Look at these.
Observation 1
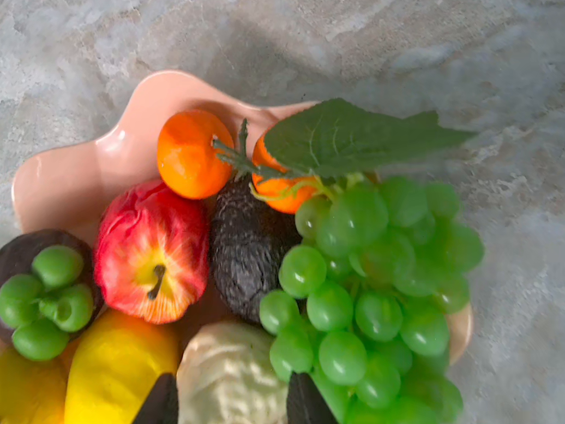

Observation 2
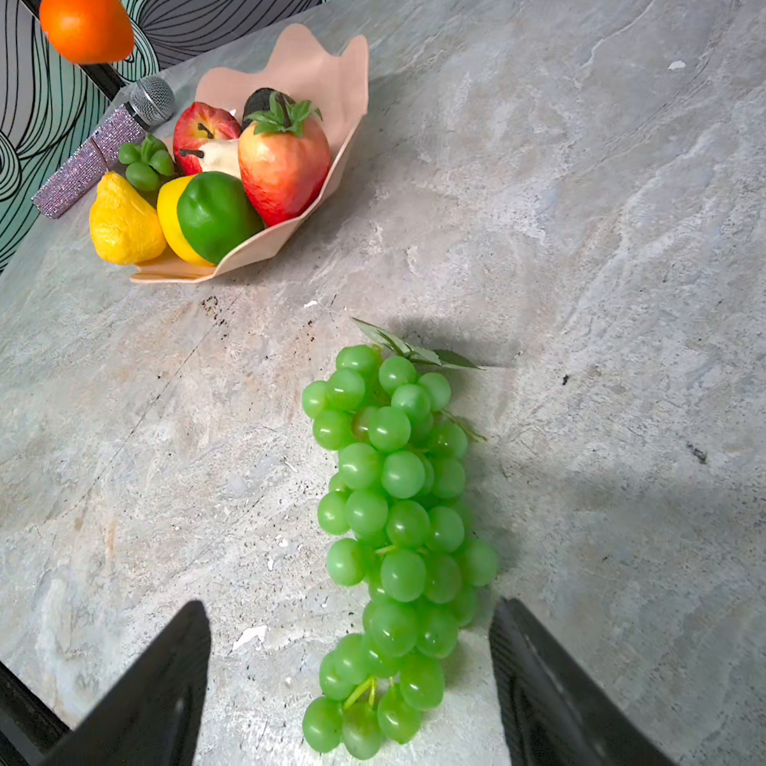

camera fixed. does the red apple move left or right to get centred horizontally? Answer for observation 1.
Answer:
right
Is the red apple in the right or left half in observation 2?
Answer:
left
